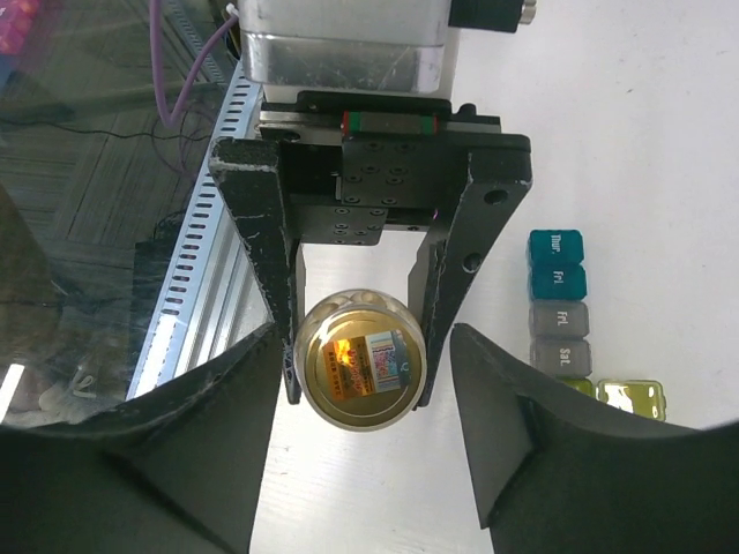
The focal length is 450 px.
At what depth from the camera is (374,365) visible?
13.8cm

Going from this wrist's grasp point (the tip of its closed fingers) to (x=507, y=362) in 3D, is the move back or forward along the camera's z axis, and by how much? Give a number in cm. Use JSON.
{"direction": "back", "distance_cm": 4.2}

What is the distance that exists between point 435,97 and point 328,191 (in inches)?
2.43

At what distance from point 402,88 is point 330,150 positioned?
0.076 meters

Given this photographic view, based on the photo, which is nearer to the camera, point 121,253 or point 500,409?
point 500,409

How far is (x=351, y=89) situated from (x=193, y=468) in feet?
0.261

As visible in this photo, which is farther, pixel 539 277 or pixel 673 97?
pixel 673 97

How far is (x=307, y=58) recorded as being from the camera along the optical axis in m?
0.090

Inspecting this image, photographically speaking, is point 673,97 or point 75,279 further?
point 75,279

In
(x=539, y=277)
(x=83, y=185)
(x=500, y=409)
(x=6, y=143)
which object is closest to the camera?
(x=500, y=409)

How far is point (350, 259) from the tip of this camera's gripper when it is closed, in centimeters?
24.9

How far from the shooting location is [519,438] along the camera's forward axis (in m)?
0.082

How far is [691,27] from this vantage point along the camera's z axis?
0.420 m

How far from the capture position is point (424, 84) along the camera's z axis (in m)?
0.095

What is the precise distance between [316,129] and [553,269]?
25.8 cm

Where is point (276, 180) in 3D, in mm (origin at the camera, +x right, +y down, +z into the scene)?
(-29, -31, 138)

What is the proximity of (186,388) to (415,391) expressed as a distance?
0.073 metres

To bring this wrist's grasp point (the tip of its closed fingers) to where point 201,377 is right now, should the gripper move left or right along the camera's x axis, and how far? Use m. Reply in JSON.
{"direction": "left", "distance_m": 0.035}

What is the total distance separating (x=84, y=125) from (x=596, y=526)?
60.2 cm

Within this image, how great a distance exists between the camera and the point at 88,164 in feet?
1.582

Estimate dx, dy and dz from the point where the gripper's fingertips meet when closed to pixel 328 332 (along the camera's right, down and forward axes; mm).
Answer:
(-12, -1, -9)

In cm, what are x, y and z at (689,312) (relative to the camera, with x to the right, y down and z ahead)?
(24.5, 2.5, 34.2)

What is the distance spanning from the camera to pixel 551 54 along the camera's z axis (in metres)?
0.432

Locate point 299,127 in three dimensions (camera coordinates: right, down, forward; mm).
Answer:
(-23, -49, 144)

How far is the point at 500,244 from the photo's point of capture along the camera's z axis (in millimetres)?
381

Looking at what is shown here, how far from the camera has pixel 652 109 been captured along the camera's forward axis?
400 mm

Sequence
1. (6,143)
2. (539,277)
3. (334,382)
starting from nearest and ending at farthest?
(334,382) → (539,277) → (6,143)
